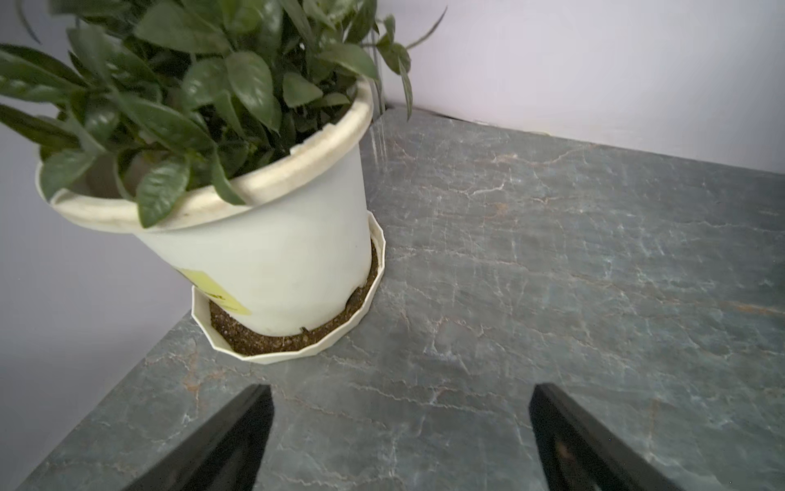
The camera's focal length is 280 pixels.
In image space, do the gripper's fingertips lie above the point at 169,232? no
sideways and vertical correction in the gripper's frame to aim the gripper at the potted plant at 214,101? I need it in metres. 0.069 metres to the left; 0.085 metres up
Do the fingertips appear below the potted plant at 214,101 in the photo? yes
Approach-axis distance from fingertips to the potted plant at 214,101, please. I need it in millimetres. 54 millimetres
